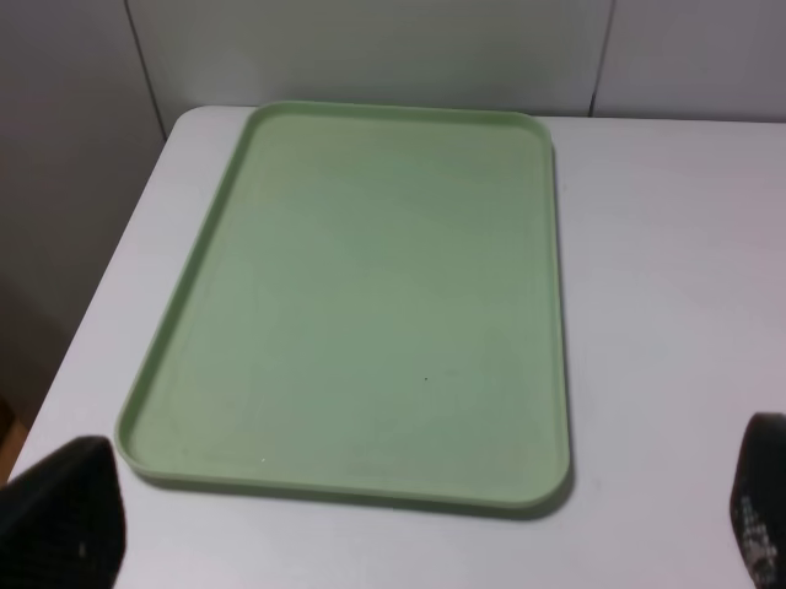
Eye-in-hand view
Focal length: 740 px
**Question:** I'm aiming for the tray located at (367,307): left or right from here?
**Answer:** Going by the photo, left.

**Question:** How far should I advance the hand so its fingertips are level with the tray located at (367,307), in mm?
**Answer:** Around 377 mm forward.

